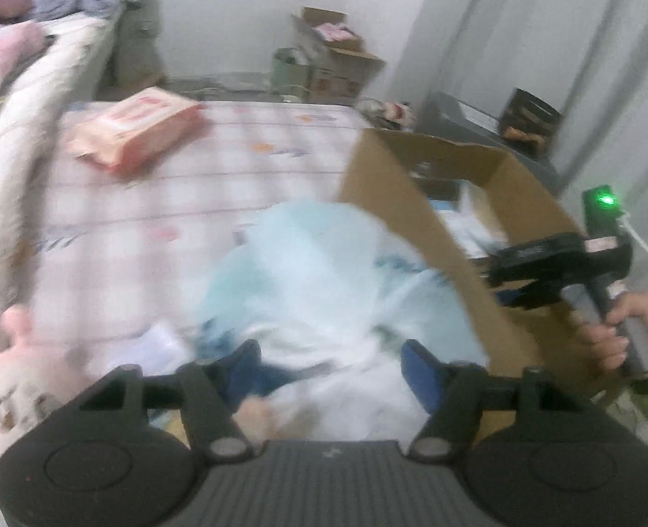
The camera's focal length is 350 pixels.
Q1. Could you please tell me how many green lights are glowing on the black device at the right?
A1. Just one

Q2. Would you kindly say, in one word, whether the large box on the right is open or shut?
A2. Open

Q3. Estimate the camera's range to the pink tissue pack at (x=139, y=131). Use inches.
A3. Looks like 14.6 in.

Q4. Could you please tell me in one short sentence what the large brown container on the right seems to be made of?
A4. It seems to be made of cardboard.

Q5. The box at (x=420, y=210) vs the spot at (x=466, y=122): is the first one farther from the camera? Reply YES or NO.
A5. NO.

